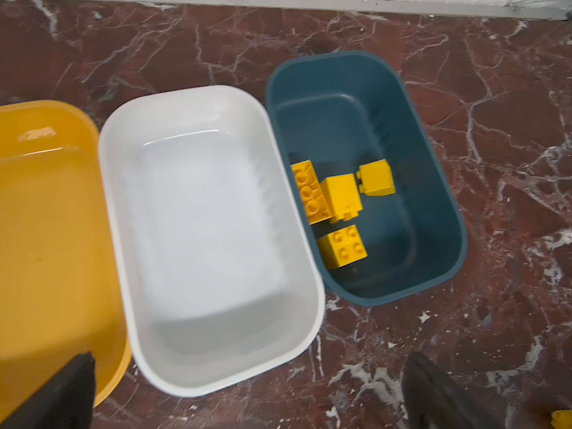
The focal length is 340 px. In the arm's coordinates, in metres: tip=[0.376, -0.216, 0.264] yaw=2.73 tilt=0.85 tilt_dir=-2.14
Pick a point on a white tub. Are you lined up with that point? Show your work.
White tub: at (221, 285)
Spot straight below the gripper: (201, 340)
Error right in the picture ≈ 0.018 m
Error up in the picture ≈ 0.048 m
Picture right, in the arm's axes = (cos(yaw), sin(yaw)) = (cos(2.73), sin(2.73)) = (-0.916, 0.400)
Picture up, in the arm's axes = (-sin(yaw), cos(yaw)) = (-0.400, -0.916)
Move = error right * picture right + error up * picture up = 0.018 * (-0.916, 0.400) + 0.048 * (-0.400, -0.916) = (-0.036, -0.037) m
Goal = tip + move = (0.376, -0.216) + (-0.036, -0.037) = (0.340, -0.253) m
Distance to move = sqrt((-0.036)^2 + (-0.037)^2) = 0.052 m
Lined up (within 0.02 m)? 0.052 >= 0.02, so no
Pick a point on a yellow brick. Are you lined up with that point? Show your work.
Yellow brick: at (341, 245)
Spot straight below the gripper: (201, 340)
Error right in the picture ≈ 0.131 m
Error up in the picture ≈ 0.080 m
Picture right, in the arm's axes = (cos(yaw), sin(yaw)) = (cos(2.73), sin(2.73)) = (-0.916, 0.400)
Picture up, in the arm's axes = (-sin(yaw), cos(yaw)) = (-0.400, -0.916)
Move = error right * picture right + error up * picture up = 0.131 * (-0.916, 0.400) + 0.080 * (-0.400, -0.916) = (-0.152, -0.021) m
Goal = tip + move = (0.376, -0.216) + (-0.152, -0.021) = (0.224, -0.237) m
Distance to move = sqrt((-0.152)^2 + (-0.021)^2) = 0.153 m
Lined up (within 0.02 m)? 0.153 >= 0.02, so no
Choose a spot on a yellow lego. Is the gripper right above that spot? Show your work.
Yellow lego: at (311, 193)
Spot straight below the gripper: (201, 340)
Error right in the picture ≈ 0.110 m
Error up in the picture ≈ 0.134 m
Picture right, in the arm's axes = (cos(yaw), sin(yaw)) = (cos(2.73), sin(2.73)) = (-0.916, 0.400)
Picture up, in the arm's axes = (-sin(yaw), cos(yaw)) = (-0.400, -0.916)
Move = error right * picture right + error up * picture up = 0.110 * (-0.916, 0.400) + 0.134 * (-0.400, -0.916) = (-0.154, -0.079) m
Goal = tip + move = (0.376, -0.216) + (-0.154, -0.079) = (0.222, -0.295) m
Distance to move = sqrt((-0.154)^2 + (-0.079)^2) = 0.173 m
Lined up (within 0.02 m)? 0.173 >= 0.02, so no
